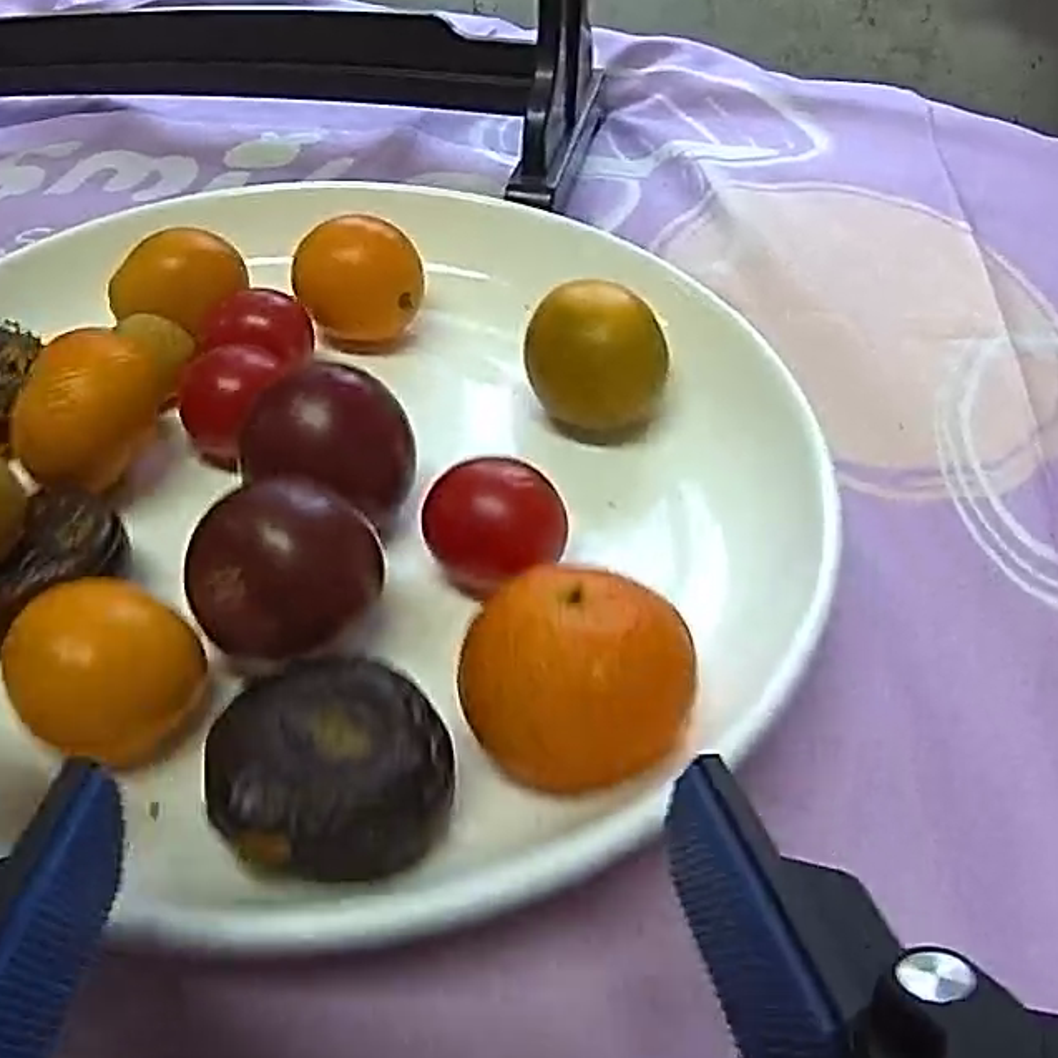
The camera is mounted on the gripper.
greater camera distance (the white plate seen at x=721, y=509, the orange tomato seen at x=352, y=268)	orange tomato
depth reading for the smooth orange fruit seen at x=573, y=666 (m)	0.17
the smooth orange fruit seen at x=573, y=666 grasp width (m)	0.04
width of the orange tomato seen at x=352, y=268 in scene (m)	0.04
